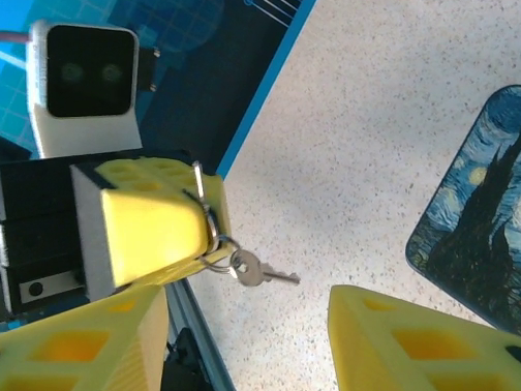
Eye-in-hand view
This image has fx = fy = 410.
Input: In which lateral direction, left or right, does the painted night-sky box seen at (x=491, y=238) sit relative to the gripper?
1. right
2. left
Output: 1.
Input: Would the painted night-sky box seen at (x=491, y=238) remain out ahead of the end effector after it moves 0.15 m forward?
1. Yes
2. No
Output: 2.
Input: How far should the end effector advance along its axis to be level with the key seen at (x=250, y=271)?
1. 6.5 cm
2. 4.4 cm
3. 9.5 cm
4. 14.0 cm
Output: 2.
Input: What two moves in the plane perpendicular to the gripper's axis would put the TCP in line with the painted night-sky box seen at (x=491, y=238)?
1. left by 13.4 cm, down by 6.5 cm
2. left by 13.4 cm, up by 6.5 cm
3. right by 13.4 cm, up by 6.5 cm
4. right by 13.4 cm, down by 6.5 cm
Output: 4.
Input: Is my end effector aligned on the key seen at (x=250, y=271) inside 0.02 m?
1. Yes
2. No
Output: 2.
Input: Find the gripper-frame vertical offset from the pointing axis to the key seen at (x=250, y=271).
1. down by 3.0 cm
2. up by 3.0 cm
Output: 1.
